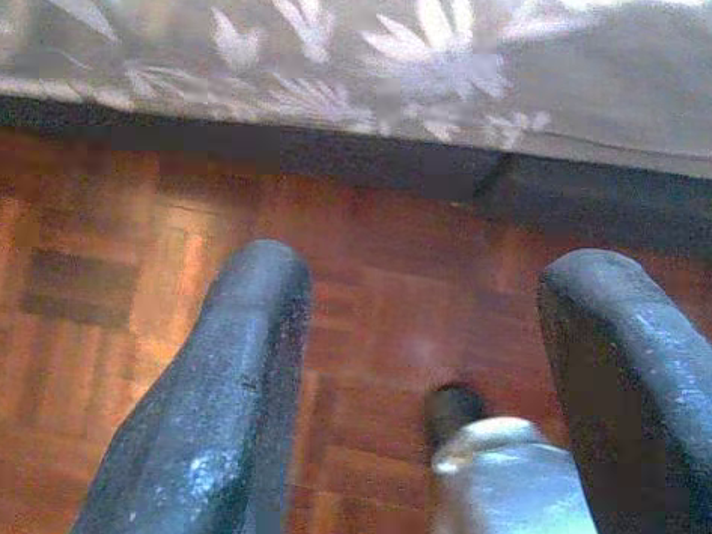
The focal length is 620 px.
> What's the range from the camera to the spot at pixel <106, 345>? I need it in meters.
about 0.716m
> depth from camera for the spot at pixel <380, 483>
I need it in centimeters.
about 68.6cm
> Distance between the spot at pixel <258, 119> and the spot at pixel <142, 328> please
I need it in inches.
about 15.5in
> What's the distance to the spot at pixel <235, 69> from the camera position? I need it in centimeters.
about 36.0cm
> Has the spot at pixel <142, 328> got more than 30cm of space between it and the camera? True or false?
true
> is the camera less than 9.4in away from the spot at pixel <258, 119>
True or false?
false
